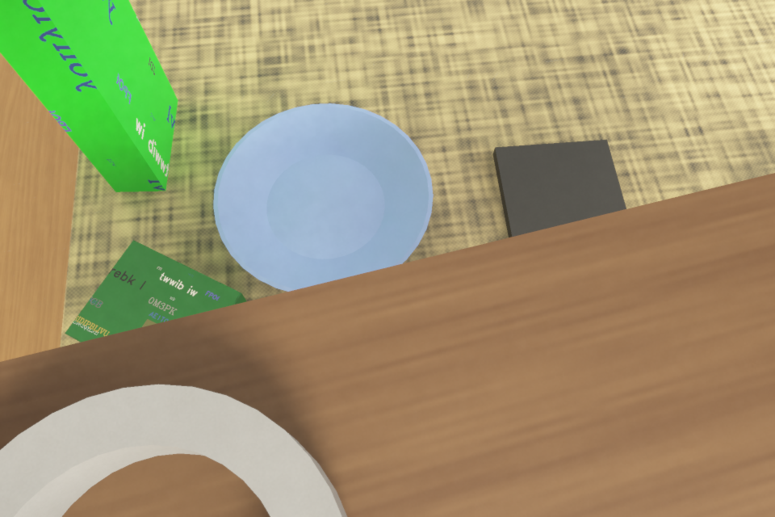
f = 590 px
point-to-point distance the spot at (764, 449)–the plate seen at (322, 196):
326 mm
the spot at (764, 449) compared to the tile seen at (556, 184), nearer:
The spot at (764, 449)
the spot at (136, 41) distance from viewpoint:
394 mm
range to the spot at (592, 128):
472 mm
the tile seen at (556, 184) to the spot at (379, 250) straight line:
143 mm
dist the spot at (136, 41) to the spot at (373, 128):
173 mm
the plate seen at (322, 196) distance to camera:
440 mm
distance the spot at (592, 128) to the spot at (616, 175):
51 mm
